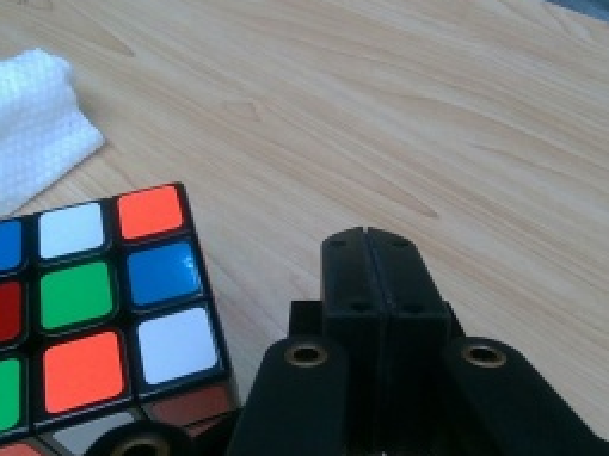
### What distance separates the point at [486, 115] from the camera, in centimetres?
24.1 centimetres

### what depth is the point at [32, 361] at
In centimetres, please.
10.0 centimetres

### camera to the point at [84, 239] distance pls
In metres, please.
0.119 metres

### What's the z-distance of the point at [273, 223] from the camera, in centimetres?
19.8 centimetres

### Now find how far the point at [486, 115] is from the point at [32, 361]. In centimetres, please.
21.2 centimetres

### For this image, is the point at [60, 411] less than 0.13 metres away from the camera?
Yep

